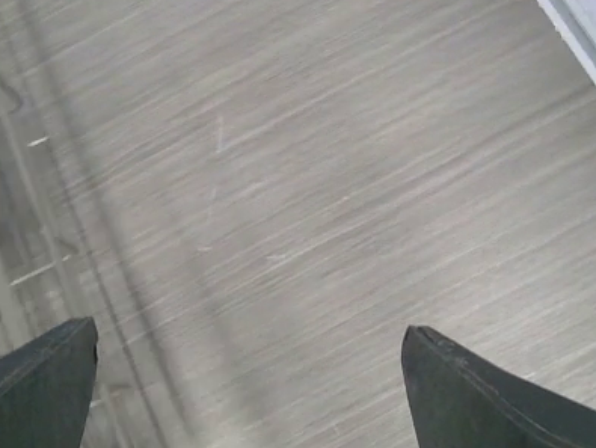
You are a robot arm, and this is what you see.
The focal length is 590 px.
Now find how far the spot at (x=162, y=56) is from the spot at (x=569, y=380).
(A) 540 mm
(B) 847 mm
(C) 345 mm
(C) 345 mm
Please determine whether the spot at (x=162, y=56) is closer to the camera than the spot at (x=569, y=380).
(A) Yes
(B) No
(B) No
Tell me the distance between the camera and the spot at (x=190, y=74).
(A) 238 mm
(B) 745 mm
(C) 135 mm
(D) 421 mm
(D) 421 mm
The spot at (x=319, y=73) and the spot at (x=243, y=156): distance?
(A) 37 mm
(B) 54 mm
(C) 79 mm
(C) 79 mm
Estimate, in the real 3D scene, the distance from the spot at (x=190, y=74) to the spot at (x=450, y=148).
(A) 54 mm
(B) 100 mm
(C) 29 mm
(D) 186 mm
(D) 186 mm
please estimate depth for the spot at (x=243, y=156)
(A) 404 mm
(B) 184 mm
(A) 404 mm
Along the viewing direction, how far away is the spot at (x=319, y=73)?
(A) 798 mm
(B) 419 mm
(B) 419 mm
